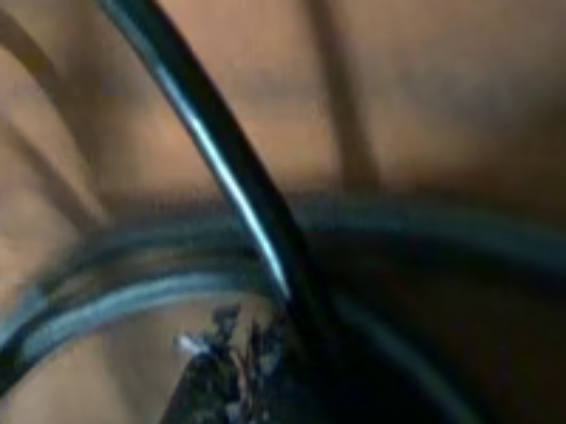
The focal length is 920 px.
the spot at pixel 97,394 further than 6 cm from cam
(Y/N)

Y

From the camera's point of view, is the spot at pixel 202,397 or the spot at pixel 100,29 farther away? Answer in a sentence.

That would be the spot at pixel 100,29.

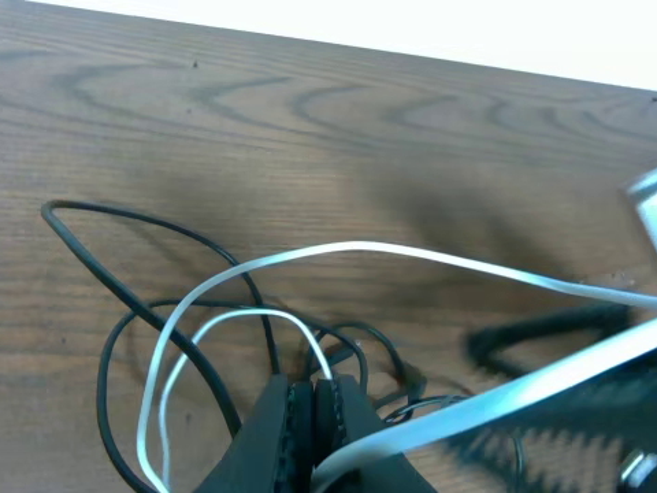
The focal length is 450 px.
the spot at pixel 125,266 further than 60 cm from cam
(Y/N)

N

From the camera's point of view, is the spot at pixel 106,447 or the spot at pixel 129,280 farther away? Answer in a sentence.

That would be the spot at pixel 129,280.

